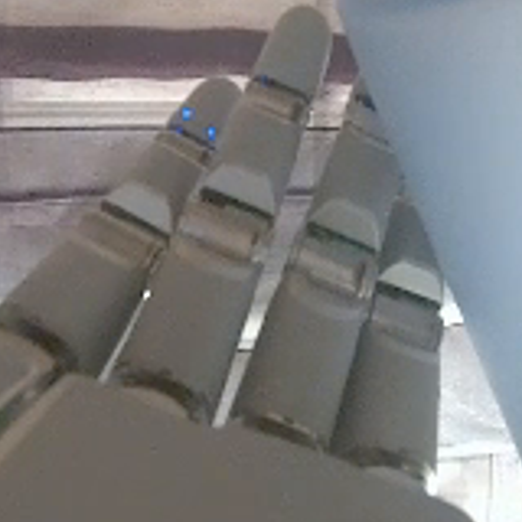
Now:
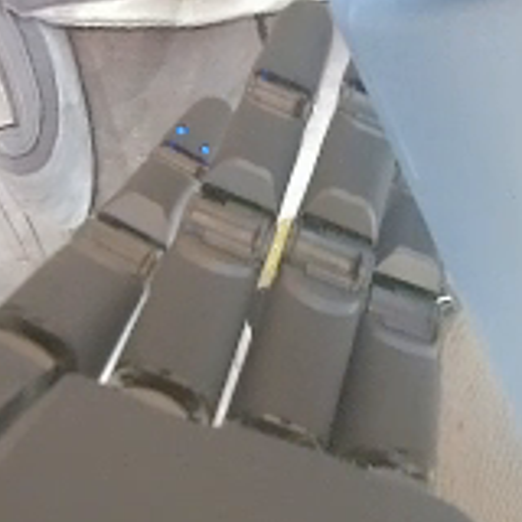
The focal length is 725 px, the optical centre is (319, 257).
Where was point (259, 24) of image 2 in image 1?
hidden
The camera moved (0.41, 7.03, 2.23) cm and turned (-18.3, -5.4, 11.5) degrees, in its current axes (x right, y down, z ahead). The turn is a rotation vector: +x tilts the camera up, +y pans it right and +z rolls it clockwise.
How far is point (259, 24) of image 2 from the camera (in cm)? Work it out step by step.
Same point in image 1: hidden, so can't triangulate
Estimated depth: about 59.0 cm
